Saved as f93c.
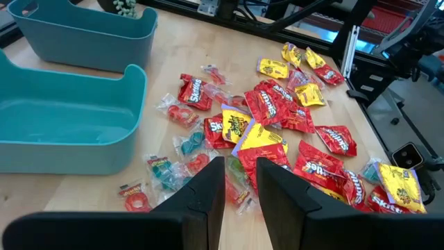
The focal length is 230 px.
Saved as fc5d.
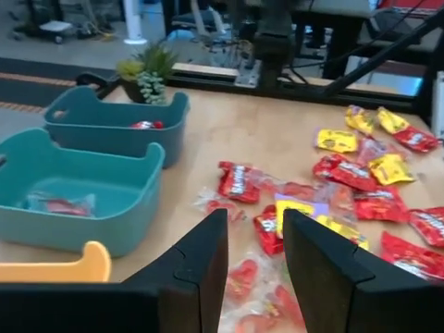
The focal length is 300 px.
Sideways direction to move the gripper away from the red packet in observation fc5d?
left
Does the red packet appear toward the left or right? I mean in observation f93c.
right
